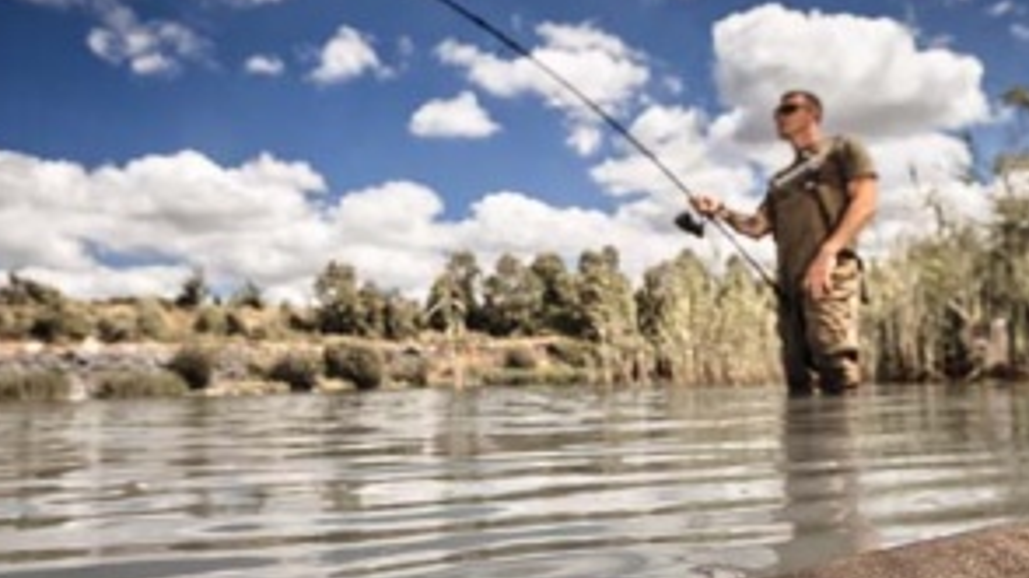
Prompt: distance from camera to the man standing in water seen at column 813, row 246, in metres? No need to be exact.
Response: Roughly 4.4 meters.

